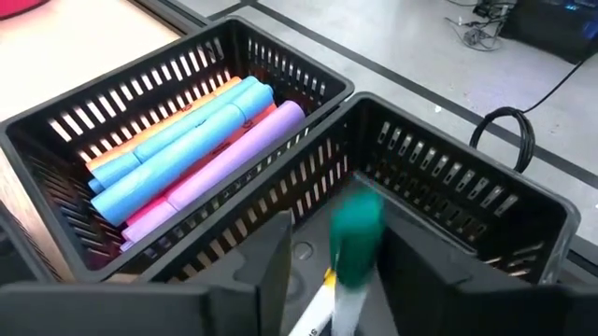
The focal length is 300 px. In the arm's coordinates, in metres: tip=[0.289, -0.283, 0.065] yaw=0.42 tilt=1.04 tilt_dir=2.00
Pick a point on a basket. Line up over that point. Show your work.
Basket: at (486, 202)
Where the gripper would land: (322, 277)
Error right in the picture ≈ 0.080 m
Error up in the picture ≈ 0.025 m
Picture right, in the arm's axes = (cos(yaw), sin(yaw)) = (cos(0.42), sin(0.42)) = (0.913, 0.408)
Picture up, in the arm's axes = (-sin(yaw), cos(yaw)) = (-0.408, 0.913)
Move = error right × picture right + error up × picture up = 0.080 × (0.913, 0.408) + 0.025 × (-0.408, 0.913) = (0.063, 0.055) m
Target = tip + move = (0.289, -0.283) + (0.063, 0.055) = (0.352, -0.228) m
Length of the move = √(0.063² + 0.055²) = 0.084 m
Lined up before the move (within 0.02 m)? 0.084 ≥ 0.02, so no
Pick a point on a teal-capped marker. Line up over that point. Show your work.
Teal-capped marker: at (353, 245)
Where the gripper would land: (322, 277)
Error right in the picture ≈ 0.006 m
Error up in the picture ≈ -0.014 m (measured parallel to the ground, though from here the point appears above the landing spot)
Picture right, in the arm's axes = (cos(yaw), sin(yaw)) = (cos(0.42), sin(0.42)) = (0.913, 0.408)
Picture up, in the arm's axes = (-sin(yaw), cos(yaw)) = (-0.408, 0.913)
Move = error right × picture right + error up × picture up = 0.006 × (0.913, 0.408) + (-0.014) × (-0.408, 0.913) = (0.011, -0.010) m
Target = tip + move = (0.289, -0.283) + (0.011, -0.010) = (0.300, -0.293) m
Length of the move = √(0.011² + (-0.010)²) = 0.015 m
Lined up before the move (within 0.02 m)? 0.015 < 0.02, so yes
